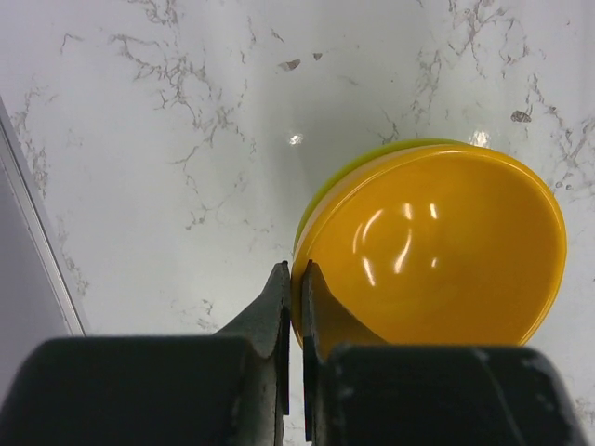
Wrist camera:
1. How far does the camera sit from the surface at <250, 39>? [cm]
19 centimetres
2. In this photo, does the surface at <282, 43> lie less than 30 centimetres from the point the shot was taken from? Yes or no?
Yes
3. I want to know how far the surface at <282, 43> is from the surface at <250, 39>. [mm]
17 millimetres
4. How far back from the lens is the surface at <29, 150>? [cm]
22 centimetres
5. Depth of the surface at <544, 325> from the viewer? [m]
0.23 metres
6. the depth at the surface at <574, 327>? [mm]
228 millimetres
